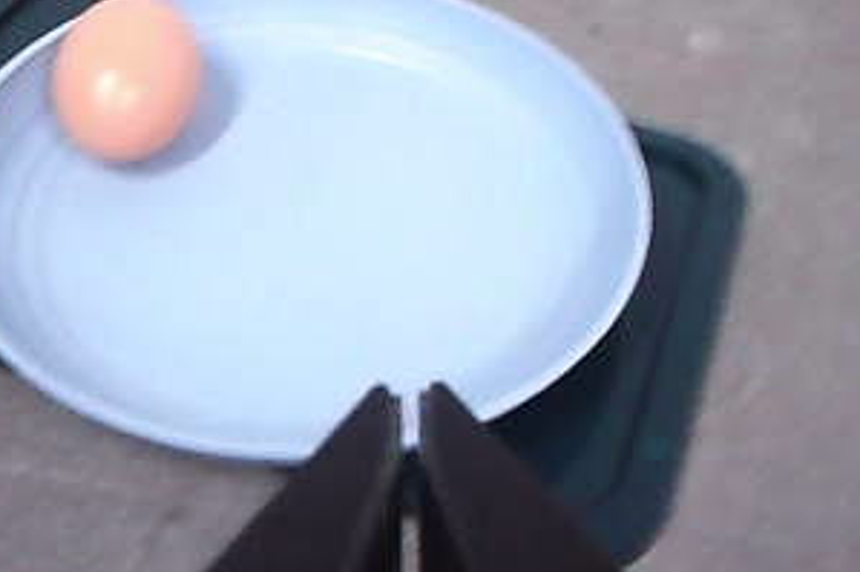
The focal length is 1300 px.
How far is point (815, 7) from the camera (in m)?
0.514
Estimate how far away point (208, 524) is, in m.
0.323
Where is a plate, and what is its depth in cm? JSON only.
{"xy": [395, 199], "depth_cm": 40.0}
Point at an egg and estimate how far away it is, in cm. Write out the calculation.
Pixel: (127, 64)
Edges: (53, 79), (199, 79)
Size in the image = 199 − 53 = 146 px
Actual size ≈ 4.4 cm
Distance from the camera = focal length × actual size / size in the image = 1300 × 4.4 / 146 = 39.2 cm
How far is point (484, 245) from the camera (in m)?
0.387
